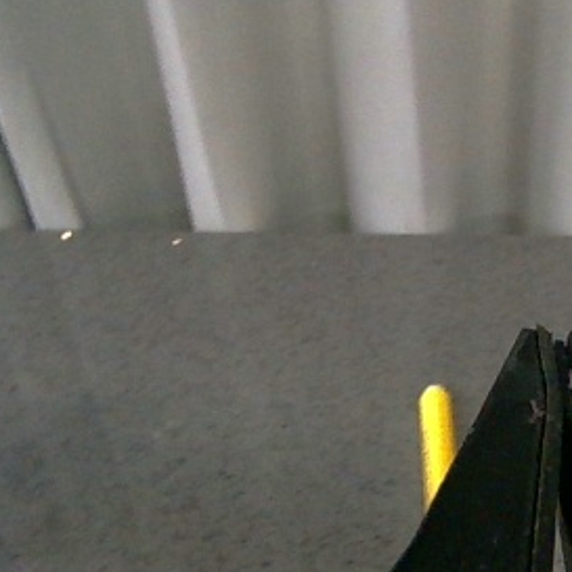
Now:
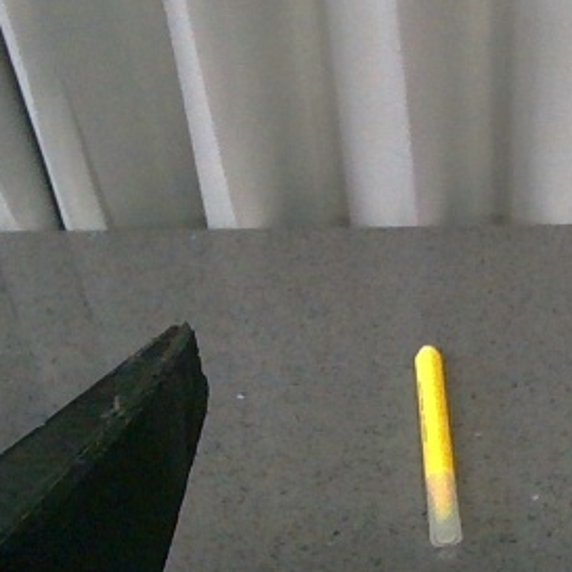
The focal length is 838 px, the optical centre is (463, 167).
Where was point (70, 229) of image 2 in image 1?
[40, 228]
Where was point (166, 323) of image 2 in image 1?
[141, 345]
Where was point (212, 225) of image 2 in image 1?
[198, 226]
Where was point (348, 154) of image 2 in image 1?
[350, 152]
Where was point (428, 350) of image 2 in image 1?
[435, 390]
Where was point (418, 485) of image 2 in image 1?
hidden
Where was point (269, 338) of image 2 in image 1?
[256, 367]
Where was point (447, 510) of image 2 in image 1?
out of view
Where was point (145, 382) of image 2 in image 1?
on the gripper
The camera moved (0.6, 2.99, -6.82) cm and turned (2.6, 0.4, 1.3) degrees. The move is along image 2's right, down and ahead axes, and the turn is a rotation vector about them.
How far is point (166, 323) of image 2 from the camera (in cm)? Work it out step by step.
Same point in image 1: (141, 345)
Lens distortion: small
With the camera's turn undone = (141, 345) rotated by (-2.6, -0.4, -1.3) degrees = (135, 393)
Disparity in y = 393 - 323 = 70 px
Pixels from centre = 393 - 167 = 226 px
Depth = (focal length · move down - pixels from centre · move ahead) / disparity = (838 · 2.99 - 226 · (-6.82)) / 70 = (2505.62 - (-1541.32)) / 70 = 4046.94 / 70 = 57.8 cm
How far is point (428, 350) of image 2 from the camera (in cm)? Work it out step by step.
Same point in image 1: (435, 390)
Lens distortion: small
With the camera's turn undone = (435, 390) rotated by (-2.6, -0.4, -1.3) degrees = (434, 432)
Disparity in y = 432 - 350 = 82 px
Pixels from centre = 432 - 167 = 265 px
Depth = (focal length · move down - pixels from centre · move ahead) / disparity = (838 · 2.99 - 265 · (-6.82)) / 82 = (2505.62 - (-1807.3)) / 82 = 4312.92 / 82 = 52.6 cm
